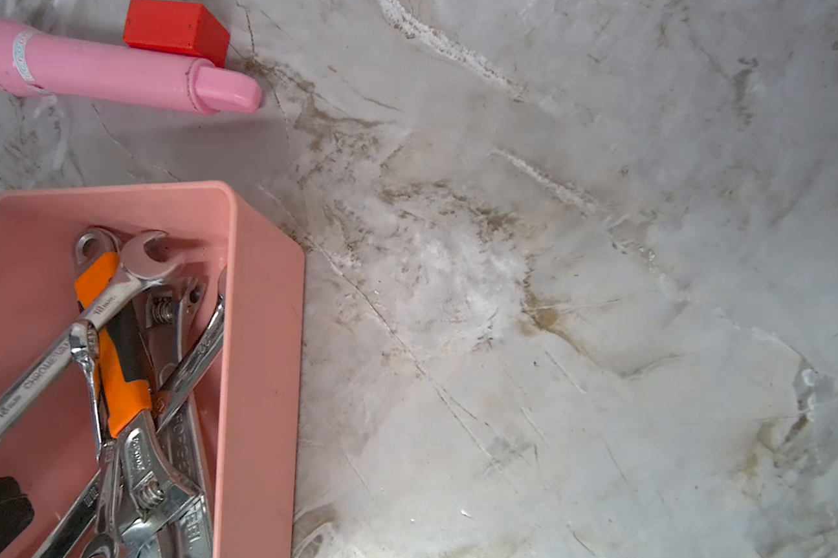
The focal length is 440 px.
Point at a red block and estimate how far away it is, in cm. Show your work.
Pixel: (165, 26)
Endpoints: (172, 52), (184, 3)
Size in the image = sqrt((184 - 172)^2 + (52 - 3)^2) = 50 px
Actual size ≈ 3.0 cm
Depth = focal length * actual size / size in the image = 440 * 3.0 / 50 = 26.4 cm
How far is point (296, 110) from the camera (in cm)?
29.2
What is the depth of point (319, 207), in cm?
28.7
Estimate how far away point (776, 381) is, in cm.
22.4
